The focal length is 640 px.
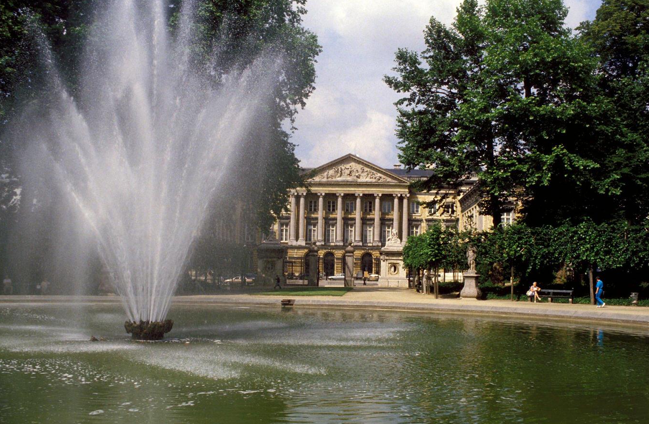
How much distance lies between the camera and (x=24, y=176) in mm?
32226

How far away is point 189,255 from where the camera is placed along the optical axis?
123ft

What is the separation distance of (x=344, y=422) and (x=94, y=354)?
22.4ft

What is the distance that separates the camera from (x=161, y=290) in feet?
51.3

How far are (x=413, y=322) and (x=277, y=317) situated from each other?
15.8 feet

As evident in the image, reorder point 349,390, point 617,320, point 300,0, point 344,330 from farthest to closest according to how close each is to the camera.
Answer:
point 300,0, point 617,320, point 344,330, point 349,390

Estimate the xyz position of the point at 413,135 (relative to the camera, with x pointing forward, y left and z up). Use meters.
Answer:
(37.81, -5.31, 4.56)

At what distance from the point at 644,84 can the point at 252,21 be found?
819 inches

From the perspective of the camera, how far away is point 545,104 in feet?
108

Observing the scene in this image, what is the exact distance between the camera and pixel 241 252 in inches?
1738

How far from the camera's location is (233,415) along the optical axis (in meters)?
8.05

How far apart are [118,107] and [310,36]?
1484 centimetres

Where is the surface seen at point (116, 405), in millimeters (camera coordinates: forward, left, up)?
(8395, 2745, -2555)

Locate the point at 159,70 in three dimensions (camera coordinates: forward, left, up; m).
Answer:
(21.84, 5.66, 4.85)

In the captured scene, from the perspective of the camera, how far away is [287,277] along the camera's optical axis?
2274 inches

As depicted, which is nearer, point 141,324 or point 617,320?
point 141,324

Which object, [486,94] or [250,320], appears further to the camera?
[486,94]

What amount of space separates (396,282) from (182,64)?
28784mm

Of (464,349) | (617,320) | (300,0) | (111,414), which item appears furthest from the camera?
(300,0)

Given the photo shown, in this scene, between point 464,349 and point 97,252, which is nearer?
point 464,349

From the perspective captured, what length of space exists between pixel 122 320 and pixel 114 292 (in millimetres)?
13614

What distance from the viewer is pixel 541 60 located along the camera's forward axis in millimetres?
32089

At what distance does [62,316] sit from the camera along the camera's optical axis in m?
20.8
